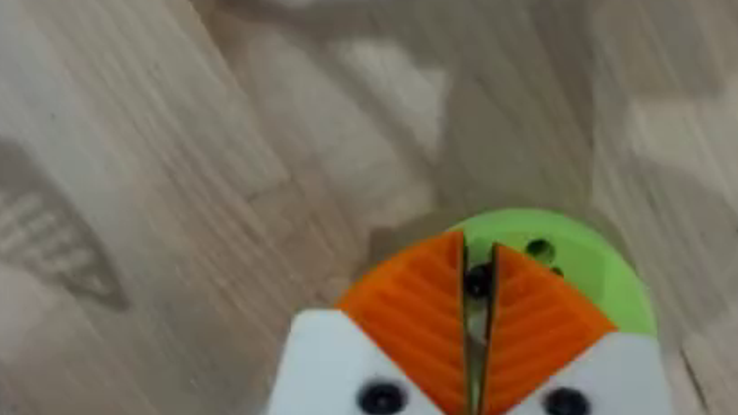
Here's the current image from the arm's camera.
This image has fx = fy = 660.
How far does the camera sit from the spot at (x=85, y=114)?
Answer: 9.1 inches
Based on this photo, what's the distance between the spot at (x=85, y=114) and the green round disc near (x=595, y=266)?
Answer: 6.8 inches
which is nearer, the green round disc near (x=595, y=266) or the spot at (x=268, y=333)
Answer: the green round disc near (x=595, y=266)
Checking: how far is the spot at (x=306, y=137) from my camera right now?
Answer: 8.8 inches
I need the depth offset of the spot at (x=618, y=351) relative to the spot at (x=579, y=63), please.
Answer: -2.3 inches
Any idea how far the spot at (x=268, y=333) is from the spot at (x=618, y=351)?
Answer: 5.2 inches
